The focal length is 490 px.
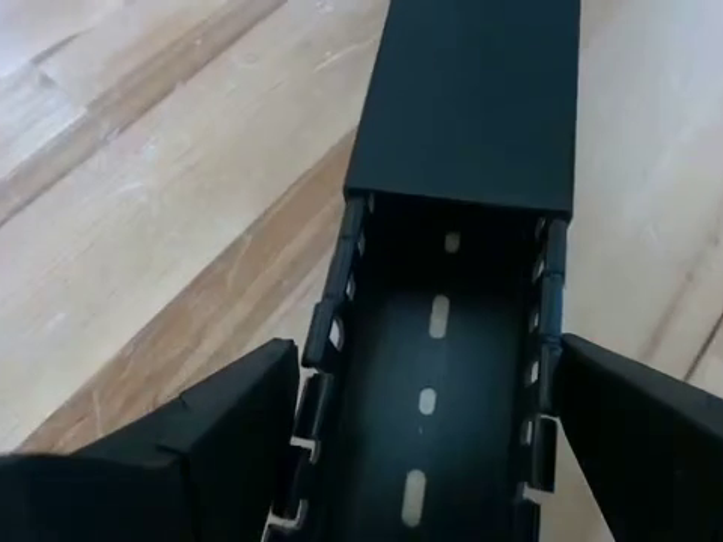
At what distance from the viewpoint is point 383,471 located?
10.3 centimetres

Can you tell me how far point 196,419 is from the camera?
0.068 metres

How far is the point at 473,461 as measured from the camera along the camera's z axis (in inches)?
4.02

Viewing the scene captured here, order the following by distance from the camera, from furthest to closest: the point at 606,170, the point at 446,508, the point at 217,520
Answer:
the point at 606,170, the point at 446,508, the point at 217,520

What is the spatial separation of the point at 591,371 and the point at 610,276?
0.223ft

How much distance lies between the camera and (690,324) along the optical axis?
13.6cm

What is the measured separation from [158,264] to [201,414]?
104 mm

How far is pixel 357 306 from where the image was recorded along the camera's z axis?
0.112 m

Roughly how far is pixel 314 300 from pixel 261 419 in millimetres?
72

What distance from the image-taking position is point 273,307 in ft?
0.497

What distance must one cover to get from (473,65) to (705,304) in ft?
0.324

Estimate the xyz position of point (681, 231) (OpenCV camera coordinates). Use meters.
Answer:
(0.101, -0.013, 0.147)

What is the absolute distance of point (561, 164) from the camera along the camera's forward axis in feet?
0.327

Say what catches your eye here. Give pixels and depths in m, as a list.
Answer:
- lid [467, 91]: 0.109 m

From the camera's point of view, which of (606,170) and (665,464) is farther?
(606,170)

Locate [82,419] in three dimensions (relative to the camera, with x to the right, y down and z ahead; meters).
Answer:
(-0.081, 0.043, 0.145)

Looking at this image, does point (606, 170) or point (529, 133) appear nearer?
point (529, 133)

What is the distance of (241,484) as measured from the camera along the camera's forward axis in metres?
0.073
